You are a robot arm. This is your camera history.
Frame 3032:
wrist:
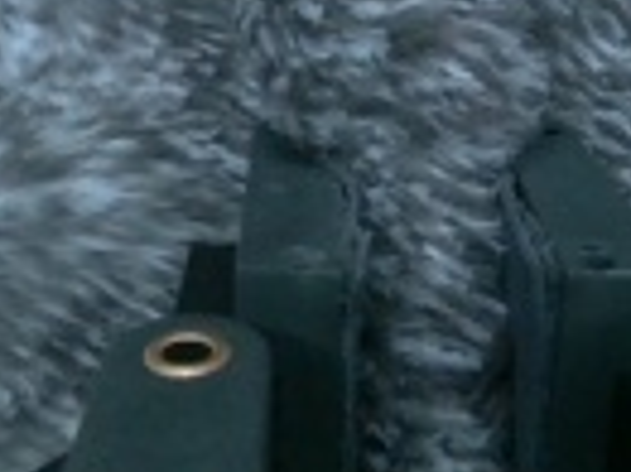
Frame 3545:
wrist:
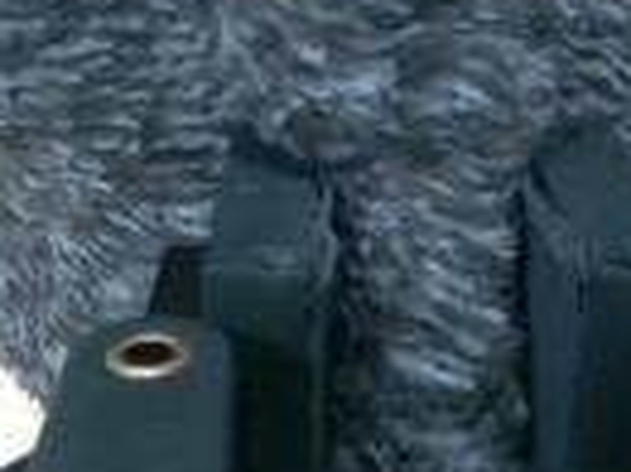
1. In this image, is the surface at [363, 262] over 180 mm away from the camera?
no
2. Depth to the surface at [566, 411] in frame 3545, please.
80 mm
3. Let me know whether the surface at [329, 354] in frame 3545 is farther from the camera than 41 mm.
yes
